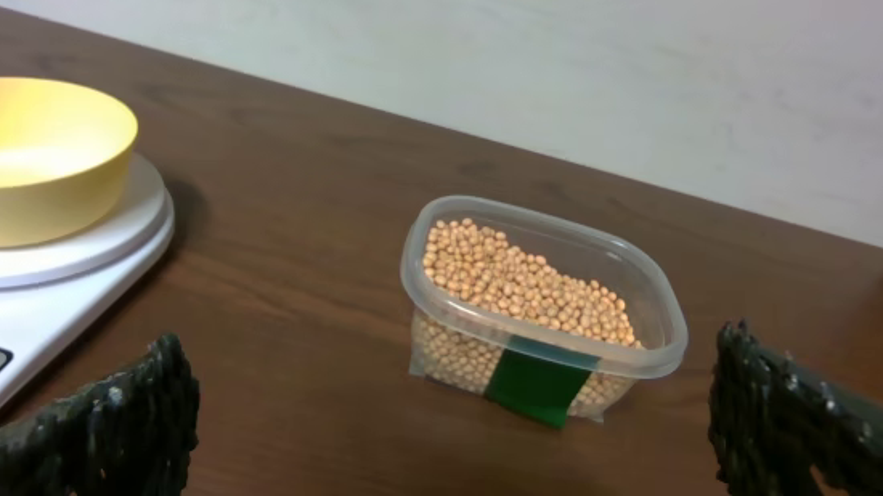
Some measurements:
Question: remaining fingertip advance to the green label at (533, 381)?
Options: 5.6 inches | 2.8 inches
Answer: 5.6 inches

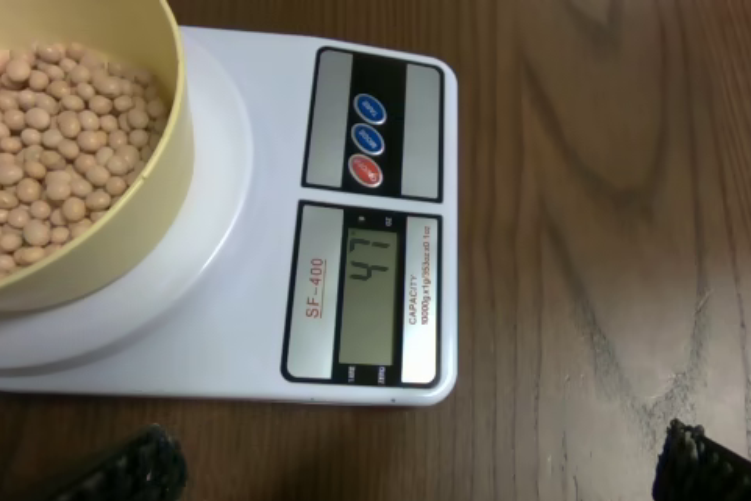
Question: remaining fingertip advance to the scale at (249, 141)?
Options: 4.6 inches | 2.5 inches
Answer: 4.6 inches

